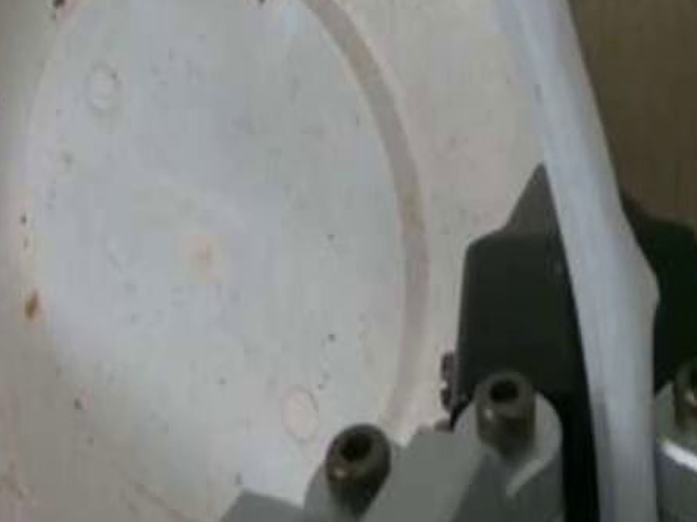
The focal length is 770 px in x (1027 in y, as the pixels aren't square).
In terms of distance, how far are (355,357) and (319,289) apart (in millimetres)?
16

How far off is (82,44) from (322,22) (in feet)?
0.232

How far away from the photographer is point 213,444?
0.735ft

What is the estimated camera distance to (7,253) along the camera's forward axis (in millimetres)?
237

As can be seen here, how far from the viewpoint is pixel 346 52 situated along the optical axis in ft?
0.621

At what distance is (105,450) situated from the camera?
0.237 meters

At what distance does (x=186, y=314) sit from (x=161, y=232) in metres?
0.018

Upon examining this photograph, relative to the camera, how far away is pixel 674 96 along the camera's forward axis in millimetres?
714

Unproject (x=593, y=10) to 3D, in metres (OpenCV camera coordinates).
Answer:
(0.255, -0.195, 0.747)

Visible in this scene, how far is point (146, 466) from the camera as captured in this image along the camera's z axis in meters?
0.234

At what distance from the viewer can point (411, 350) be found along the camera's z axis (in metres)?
0.197

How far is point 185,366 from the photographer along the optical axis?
223 mm

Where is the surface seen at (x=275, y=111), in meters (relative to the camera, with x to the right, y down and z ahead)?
(-0.017, -0.029, 0.199)

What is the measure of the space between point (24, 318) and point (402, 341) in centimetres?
11.2

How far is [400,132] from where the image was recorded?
18.8 centimetres

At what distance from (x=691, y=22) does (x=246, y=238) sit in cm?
61.9

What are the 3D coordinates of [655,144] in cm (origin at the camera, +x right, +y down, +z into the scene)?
(31.9, -8.8, 74.2)
